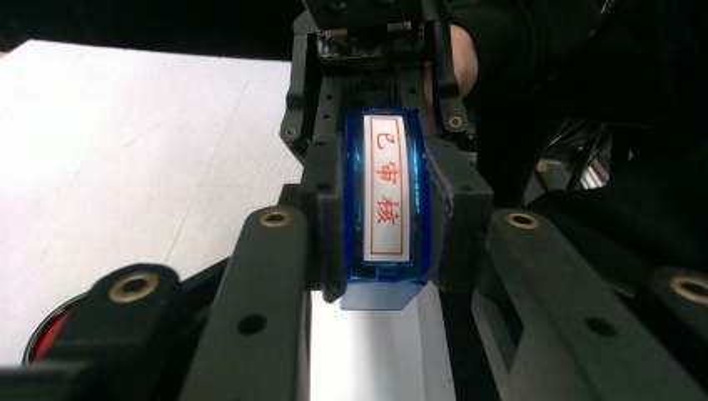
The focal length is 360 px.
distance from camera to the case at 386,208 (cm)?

around 8.3 centimetres

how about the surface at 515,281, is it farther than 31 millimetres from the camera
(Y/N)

Y

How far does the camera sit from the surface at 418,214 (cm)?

around 8.6 centimetres

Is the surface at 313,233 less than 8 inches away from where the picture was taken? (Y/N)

Y

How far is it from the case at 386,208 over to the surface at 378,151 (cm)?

around 1.4 centimetres

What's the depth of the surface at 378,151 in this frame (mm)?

around 86 millimetres

